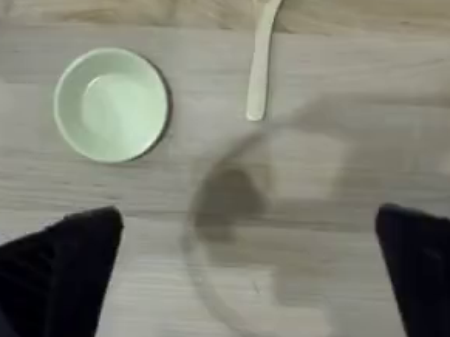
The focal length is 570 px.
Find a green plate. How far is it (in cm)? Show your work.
Pixel: (110, 93)
Edges: (54, 105), (169, 105)
Span in pixels = 169 - 54 = 115 px
Physical span ~ 8.0 cm
Distance = focal length * physical span / span in pixels = 570 * 8.0 / 115 = 39.7 cm
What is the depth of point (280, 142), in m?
0.396
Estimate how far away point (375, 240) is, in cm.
39.6
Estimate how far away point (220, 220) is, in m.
0.401
